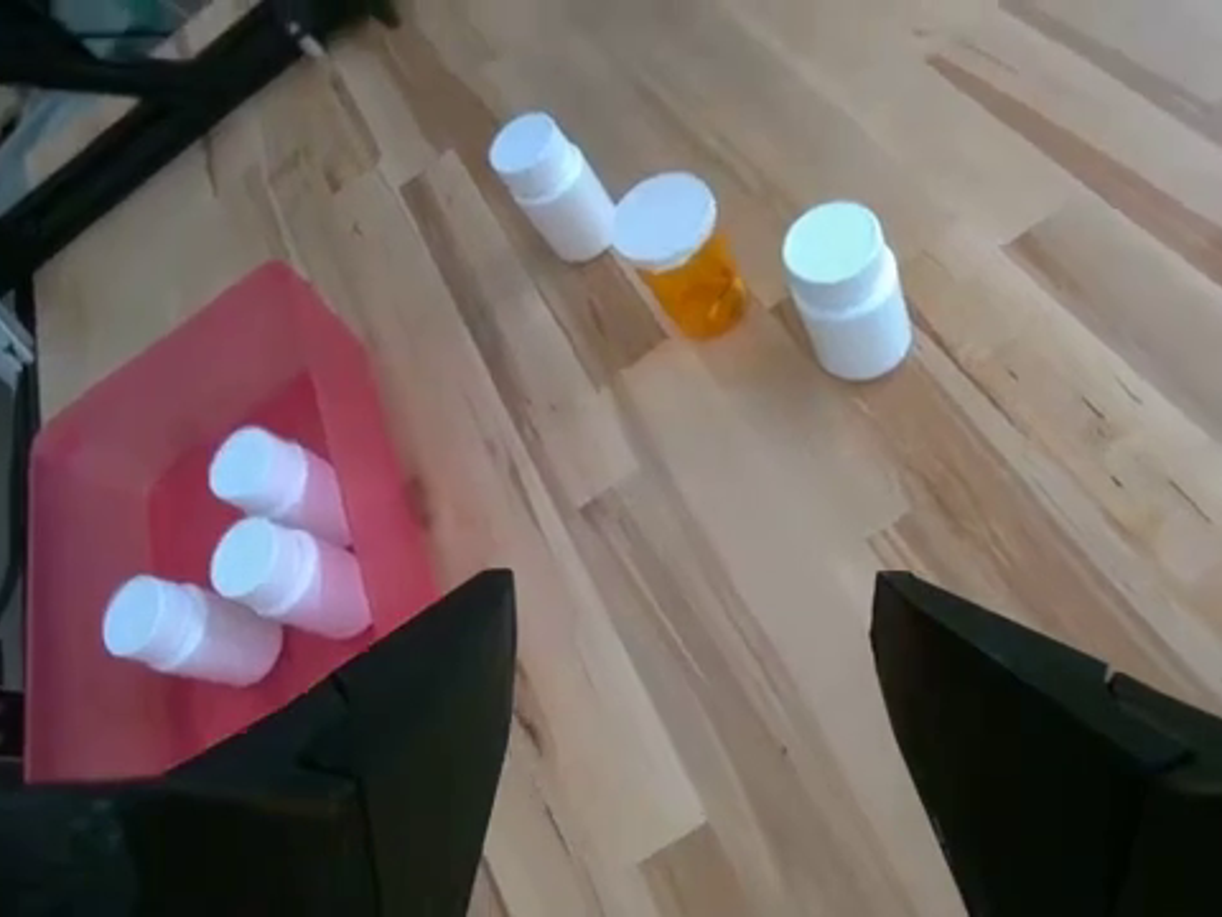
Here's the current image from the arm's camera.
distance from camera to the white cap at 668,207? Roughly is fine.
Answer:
34 cm.
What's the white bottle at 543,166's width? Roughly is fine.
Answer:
4 cm.
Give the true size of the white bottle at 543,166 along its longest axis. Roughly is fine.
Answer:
8 cm.
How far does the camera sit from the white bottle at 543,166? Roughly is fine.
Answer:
38 cm.
